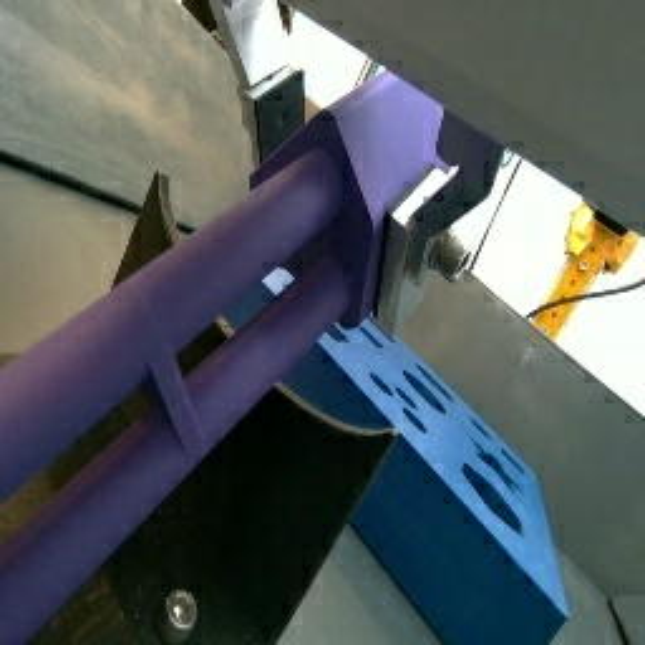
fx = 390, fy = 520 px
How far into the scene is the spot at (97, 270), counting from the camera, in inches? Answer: approx. 9 in
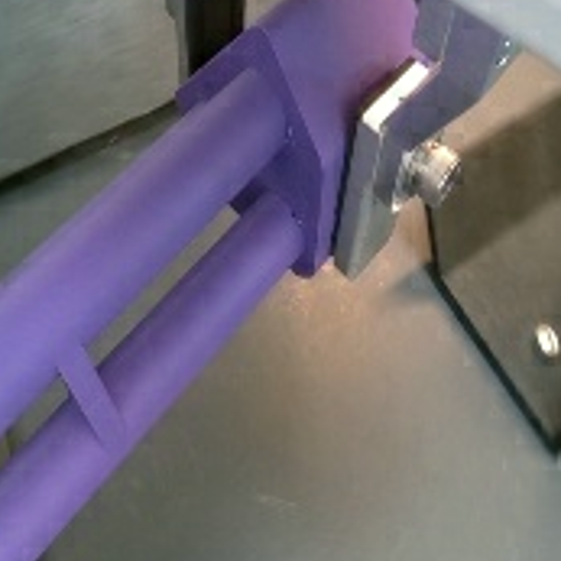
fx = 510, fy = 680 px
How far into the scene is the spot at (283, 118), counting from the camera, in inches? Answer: approx. 5 in
